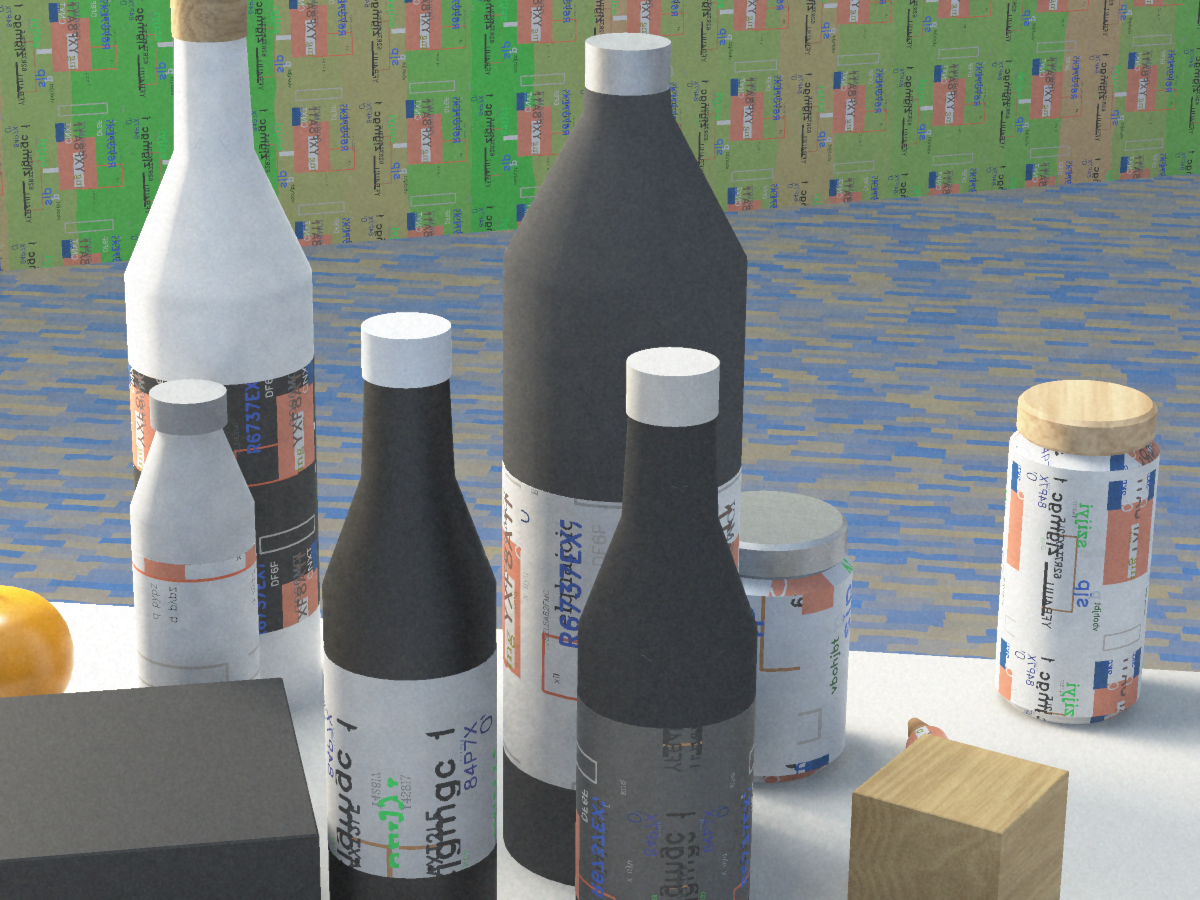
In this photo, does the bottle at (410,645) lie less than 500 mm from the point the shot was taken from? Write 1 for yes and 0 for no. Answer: 0
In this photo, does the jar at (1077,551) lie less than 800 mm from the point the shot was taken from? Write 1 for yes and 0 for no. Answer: 0
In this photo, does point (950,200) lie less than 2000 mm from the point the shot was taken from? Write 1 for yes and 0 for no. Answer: 0
